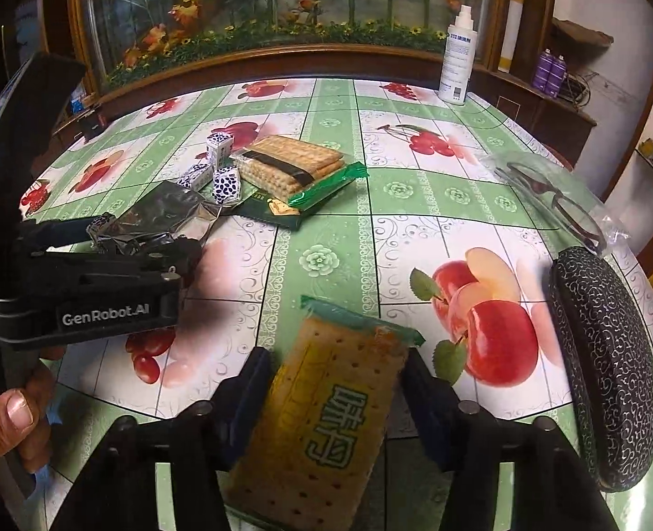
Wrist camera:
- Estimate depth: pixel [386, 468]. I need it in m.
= 0.091
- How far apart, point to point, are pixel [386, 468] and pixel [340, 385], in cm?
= 4.4
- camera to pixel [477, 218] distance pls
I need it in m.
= 0.185
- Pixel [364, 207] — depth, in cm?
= 18.8
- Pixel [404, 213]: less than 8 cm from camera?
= No
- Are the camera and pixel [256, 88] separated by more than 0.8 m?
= No
